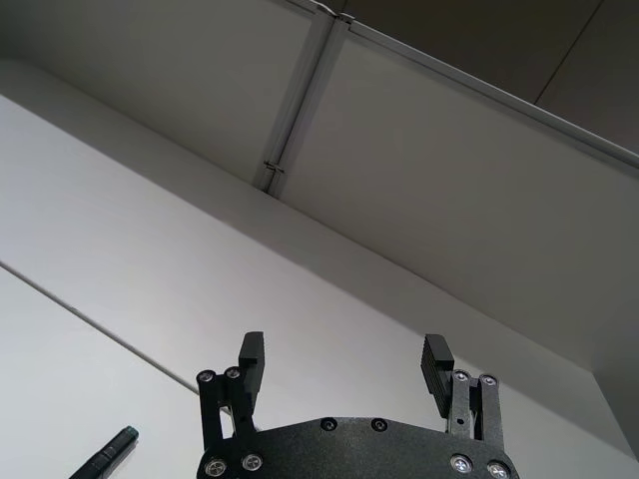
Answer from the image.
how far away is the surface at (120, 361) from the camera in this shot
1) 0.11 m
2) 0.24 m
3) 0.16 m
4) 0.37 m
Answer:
4
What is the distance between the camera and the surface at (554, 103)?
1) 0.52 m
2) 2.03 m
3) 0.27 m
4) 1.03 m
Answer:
2
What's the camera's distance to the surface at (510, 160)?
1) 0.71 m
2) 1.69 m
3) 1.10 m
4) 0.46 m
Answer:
1
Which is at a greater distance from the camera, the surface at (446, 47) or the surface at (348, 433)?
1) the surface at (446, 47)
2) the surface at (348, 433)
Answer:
1
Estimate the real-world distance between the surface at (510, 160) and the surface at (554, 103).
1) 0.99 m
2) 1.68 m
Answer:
2
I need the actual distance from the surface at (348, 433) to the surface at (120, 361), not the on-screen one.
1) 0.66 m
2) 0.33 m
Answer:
2
